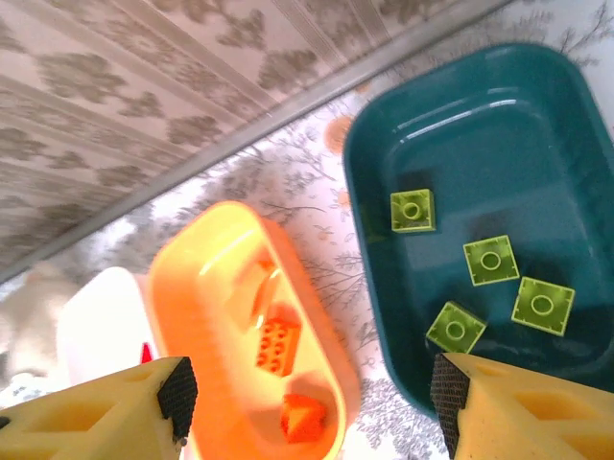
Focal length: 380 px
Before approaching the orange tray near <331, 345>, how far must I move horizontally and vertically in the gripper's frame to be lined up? right: 1.8 cm / down: 14.9 cm
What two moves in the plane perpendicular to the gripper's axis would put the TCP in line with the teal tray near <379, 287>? right: 5.2 cm / down: 8.6 cm
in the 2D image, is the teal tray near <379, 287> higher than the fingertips yes
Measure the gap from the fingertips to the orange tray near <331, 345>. about 23.0 cm
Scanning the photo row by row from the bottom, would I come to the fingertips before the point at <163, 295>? yes
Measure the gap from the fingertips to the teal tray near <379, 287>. about 19.3 cm
